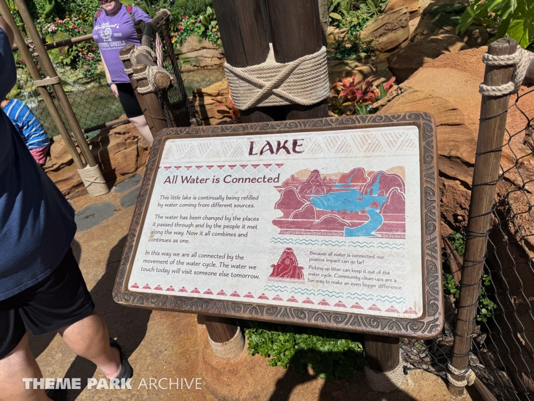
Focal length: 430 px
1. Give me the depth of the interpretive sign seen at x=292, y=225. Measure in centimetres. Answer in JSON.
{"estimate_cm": 116.4}
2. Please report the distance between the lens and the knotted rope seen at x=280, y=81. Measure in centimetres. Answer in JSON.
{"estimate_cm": 135.2}
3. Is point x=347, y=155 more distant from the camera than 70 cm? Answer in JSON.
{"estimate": true}
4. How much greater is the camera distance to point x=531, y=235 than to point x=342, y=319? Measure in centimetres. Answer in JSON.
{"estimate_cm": 22.9}
